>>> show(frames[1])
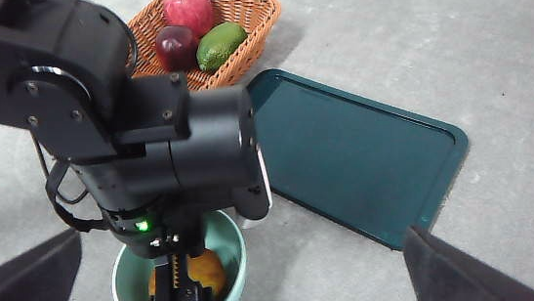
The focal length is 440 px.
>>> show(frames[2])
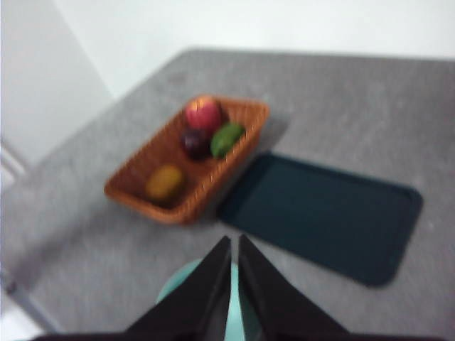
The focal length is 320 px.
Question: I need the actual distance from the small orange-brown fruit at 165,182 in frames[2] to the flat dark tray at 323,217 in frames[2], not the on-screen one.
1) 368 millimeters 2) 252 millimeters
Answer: 2) 252 millimeters

